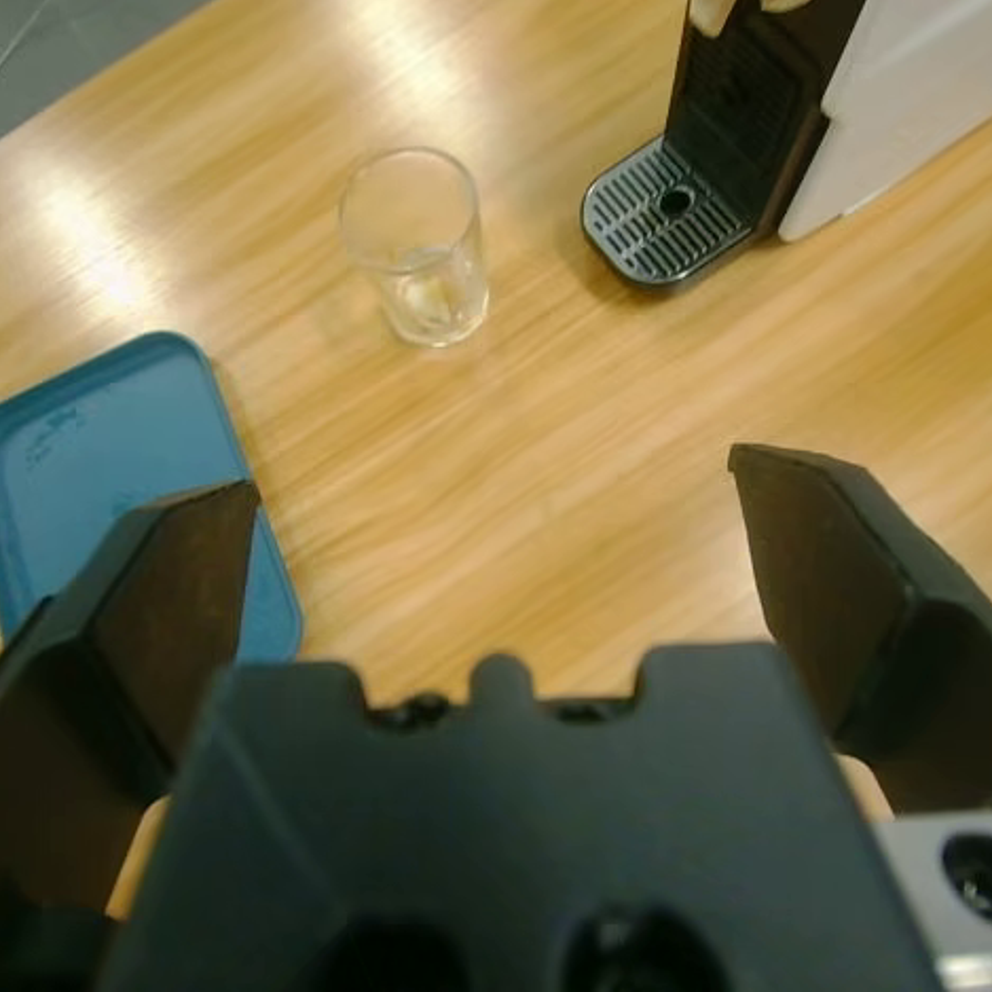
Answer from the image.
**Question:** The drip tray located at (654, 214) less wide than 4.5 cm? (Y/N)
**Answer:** N

